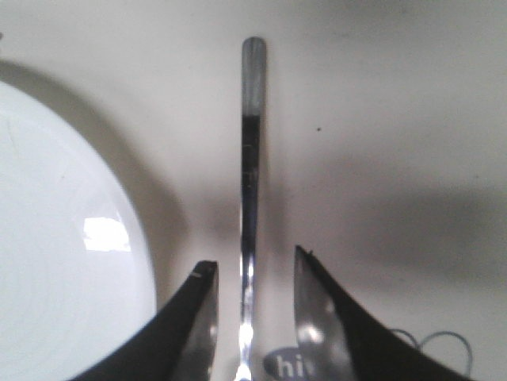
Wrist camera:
**Question:** Forward gap along the gripper's pointing direction between gripper tips and the round white plate at pixel <78, 285>?
**Answer:** 1.9 inches

**Question:** Does the end effector have to travel left to line up with the round white plate at pixel <78, 285>?
**Answer:** Yes

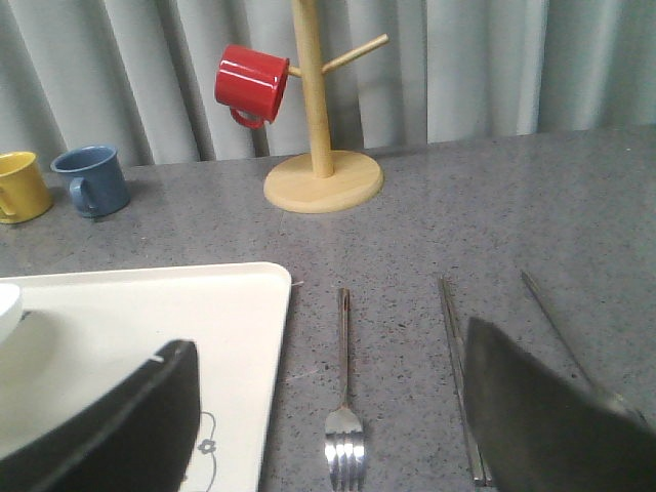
**Question:** Forward gap along the gripper's pointing direction between gripper tips and the tray at pixel <94, 325>?
**Answer:** 11.3 inches

**Question:** Does the end effector have to travel left to line up with the tray at pixel <94, 325>?
**Answer:** Yes

